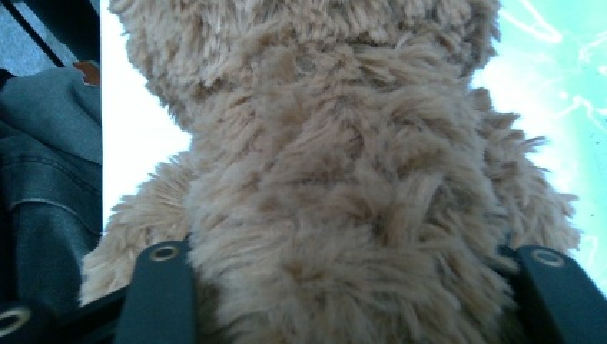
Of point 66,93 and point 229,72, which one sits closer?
point 229,72

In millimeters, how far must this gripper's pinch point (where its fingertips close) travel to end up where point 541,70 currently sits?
171

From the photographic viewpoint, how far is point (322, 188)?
0.069 meters

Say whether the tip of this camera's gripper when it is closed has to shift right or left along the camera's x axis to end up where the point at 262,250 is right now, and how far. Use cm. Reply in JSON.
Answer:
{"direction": "left", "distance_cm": 1.7}

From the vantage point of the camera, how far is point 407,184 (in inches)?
2.71

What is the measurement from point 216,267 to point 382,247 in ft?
0.116

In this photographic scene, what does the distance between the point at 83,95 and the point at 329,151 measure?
295mm

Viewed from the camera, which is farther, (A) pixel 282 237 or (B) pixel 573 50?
(B) pixel 573 50

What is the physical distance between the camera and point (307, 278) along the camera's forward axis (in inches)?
2.44

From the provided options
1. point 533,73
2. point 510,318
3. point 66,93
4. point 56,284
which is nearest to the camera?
point 510,318

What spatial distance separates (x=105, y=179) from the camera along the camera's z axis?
7.19 inches

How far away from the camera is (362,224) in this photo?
66mm

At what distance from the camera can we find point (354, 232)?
0.066 metres

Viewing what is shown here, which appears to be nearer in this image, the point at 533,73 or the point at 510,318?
the point at 510,318

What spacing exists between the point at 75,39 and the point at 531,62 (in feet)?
1.610

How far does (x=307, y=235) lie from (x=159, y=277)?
0.031 m

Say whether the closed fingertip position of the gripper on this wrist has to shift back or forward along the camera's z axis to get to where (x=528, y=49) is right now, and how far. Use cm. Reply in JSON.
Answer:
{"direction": "forward", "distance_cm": 8.0}

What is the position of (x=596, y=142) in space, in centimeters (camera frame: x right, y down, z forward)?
(16.8, -1.7, 17.8)

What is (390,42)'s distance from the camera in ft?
0.256

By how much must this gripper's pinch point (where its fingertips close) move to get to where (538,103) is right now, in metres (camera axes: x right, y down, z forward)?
(0.132, -0.047, 0.073)

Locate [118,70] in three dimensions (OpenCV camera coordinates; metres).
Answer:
(-0.117, -0.064, 0.195)

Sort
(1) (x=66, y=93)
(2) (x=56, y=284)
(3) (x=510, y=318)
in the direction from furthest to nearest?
(1) (x=66, y=93), (2) (x=56, y=284), (3) (x=510, y=318)

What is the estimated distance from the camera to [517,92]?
187mm

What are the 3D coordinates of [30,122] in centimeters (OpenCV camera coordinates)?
(-23.1, -4.2, 26.1)

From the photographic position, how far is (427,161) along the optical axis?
0.071 metres

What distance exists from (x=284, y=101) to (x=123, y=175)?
0.490ft
